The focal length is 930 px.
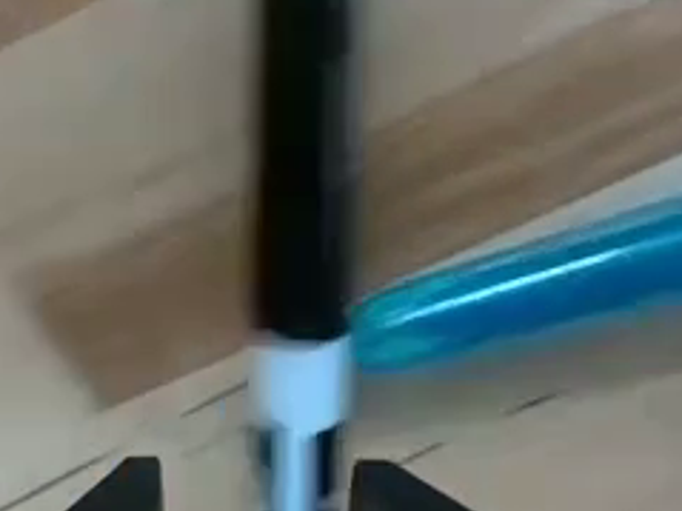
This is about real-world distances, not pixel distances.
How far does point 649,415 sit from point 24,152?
0.09m

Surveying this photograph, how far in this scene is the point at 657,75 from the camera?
4.62 inches

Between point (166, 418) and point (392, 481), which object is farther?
point (166, 418)

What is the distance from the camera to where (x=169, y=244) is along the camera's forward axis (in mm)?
115

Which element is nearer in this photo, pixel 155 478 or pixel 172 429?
pixel 155 478

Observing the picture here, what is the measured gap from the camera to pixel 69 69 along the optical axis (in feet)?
0.34

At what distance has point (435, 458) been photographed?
133 mm

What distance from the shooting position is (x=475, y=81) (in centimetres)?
11.4

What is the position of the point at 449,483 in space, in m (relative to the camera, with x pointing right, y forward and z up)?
(0.015, 0.135, -0.033)

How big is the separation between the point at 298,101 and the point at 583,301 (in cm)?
4.3

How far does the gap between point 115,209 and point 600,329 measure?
0.07m

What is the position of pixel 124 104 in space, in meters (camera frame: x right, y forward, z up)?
(-0.025, 0.107, 0.018)

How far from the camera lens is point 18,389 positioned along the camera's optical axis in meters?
0.12

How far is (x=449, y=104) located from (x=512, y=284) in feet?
0.08

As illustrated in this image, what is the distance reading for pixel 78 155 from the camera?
10.9 cm

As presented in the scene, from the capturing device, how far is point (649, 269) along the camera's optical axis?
117 millimetres

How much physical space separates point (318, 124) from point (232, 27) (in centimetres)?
1.5

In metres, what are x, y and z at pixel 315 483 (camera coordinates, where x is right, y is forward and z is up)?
(-0.004, 0.120, -0.030)

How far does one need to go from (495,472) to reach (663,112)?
53 millimetres

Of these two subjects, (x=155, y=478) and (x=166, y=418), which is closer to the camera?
(x=155, y=478)

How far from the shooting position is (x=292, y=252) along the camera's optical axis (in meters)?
0.11
